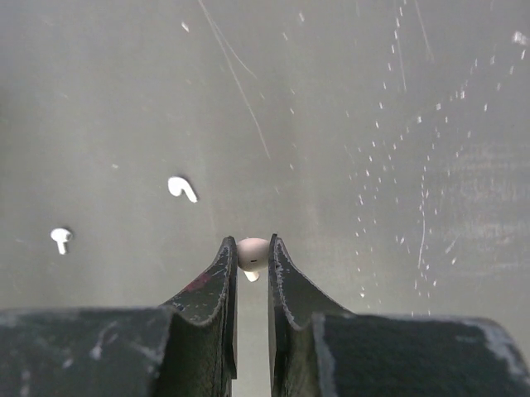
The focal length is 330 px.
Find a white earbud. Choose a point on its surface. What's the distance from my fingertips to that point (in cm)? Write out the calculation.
Where the fingertips would meet: at (256, 245), depth: about 14.9 cm
White earbud: at (182, 188), depth: about 32.1 cm
Ahead = object depth - fingertip depth = 32.1 - 14.9 = 17.2 cm
Right of the fingertips: about -7.7 cm
Down from the fingertips: about -3.2 cm
Distance = sqrt(ahead^2 + right^2 + down^2) = sqrt(17.2^2 + (-7.7)^2 + (-3.2)^2) = 19.1 cm
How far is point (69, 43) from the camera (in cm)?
35.6
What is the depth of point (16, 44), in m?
0.38
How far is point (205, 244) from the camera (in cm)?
31.9
